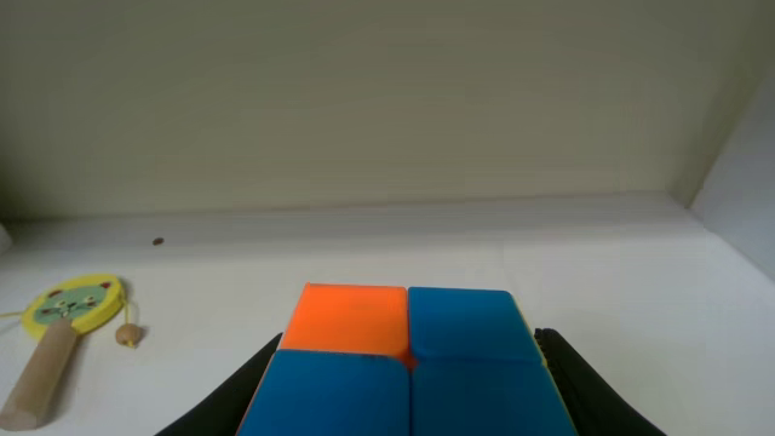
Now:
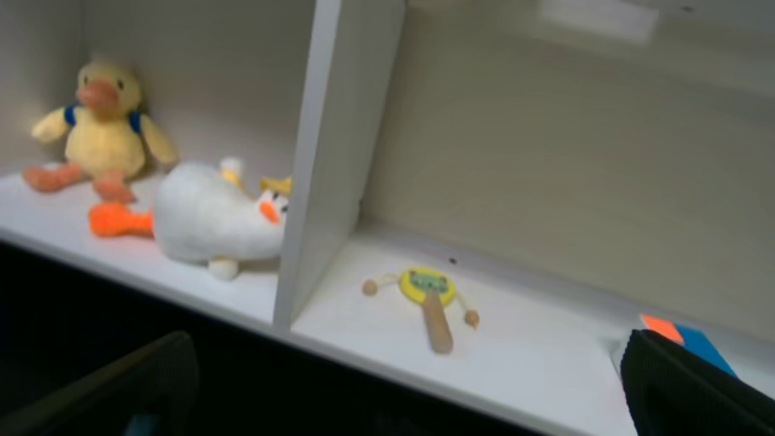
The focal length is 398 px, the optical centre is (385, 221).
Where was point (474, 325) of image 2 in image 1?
[131, 343]
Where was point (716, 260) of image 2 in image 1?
[485, 121]
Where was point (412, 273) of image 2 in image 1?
[53, 294]
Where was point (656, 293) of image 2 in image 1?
[440, 184]
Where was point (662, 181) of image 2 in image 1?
[367, 38]
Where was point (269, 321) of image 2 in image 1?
out of view
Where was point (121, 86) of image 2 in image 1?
out of view
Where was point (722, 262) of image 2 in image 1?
[492, 120]
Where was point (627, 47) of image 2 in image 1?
out of view
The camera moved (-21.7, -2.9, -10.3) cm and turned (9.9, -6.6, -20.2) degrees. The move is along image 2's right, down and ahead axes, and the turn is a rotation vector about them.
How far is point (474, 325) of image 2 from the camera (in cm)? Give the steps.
Match in image 1: (131, 343)
Lens distortion: small
Corrected for the turn = (131, 343) rotated by (-9.9, 6.6, 20.2) degrees = (144, 322)
Parallax in x = 144 - 474 = -330 px
Pixels from centre = 144 - 385 = -241 px
Depth = (focal length * move right - pixels from centre * move ahead) / parallax = (398 * (-21.7) - (-241) * (-10.3)) / (-330) = (-8636.6 - 2482.3) / (-330) = -11118.9 / (-330) = 33.7 cm
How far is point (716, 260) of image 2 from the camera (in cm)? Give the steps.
Match in image 1: (485, 121)
Lens distortion: small
Corrected for the turn = (485, 121) rotated by (-9.9, 6.6, 20.2) degrees = (549, 237)
Parallax in x = 549 - 716 = -167 px
Pixels from centre = 549 - 385 = 164 px
Depth = (focal length * move right - pixels from centre * move ahead) / parallax = (398 * (-21.7) - 164 * (-10.3)) / (-167) = (-8636.6 - (-1689.2)) / (-167) = -6947.4 / (-167) = 41.6 cm
